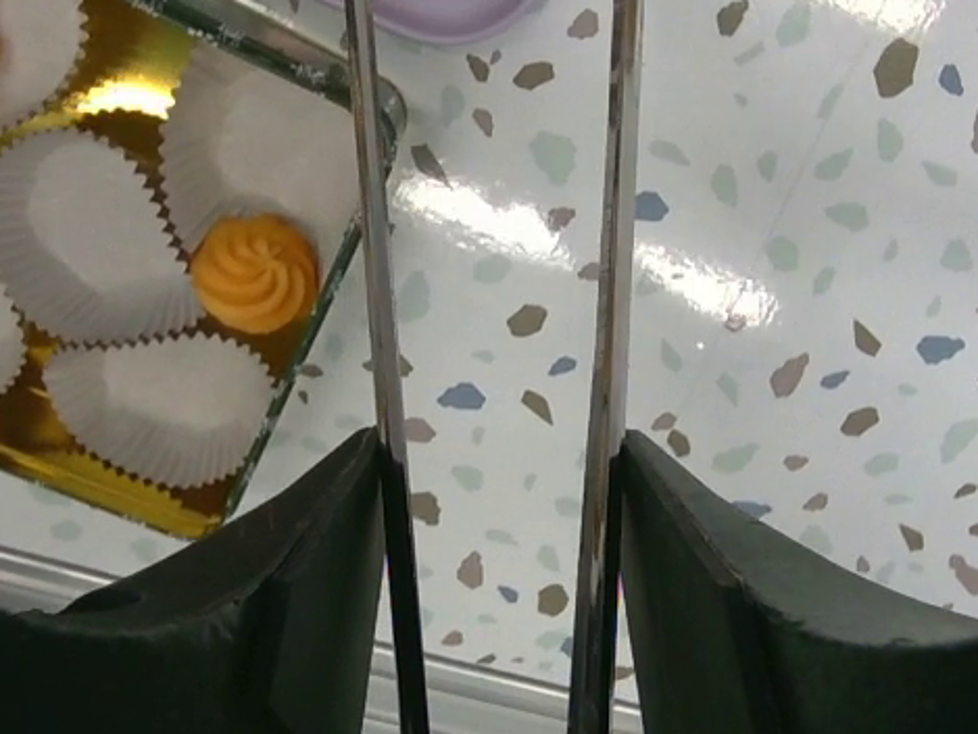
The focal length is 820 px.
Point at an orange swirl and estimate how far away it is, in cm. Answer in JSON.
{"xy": [253, 270], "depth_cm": 27.0}
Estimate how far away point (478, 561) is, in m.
0.367
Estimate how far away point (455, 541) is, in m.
0.362
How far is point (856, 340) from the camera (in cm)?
32.3
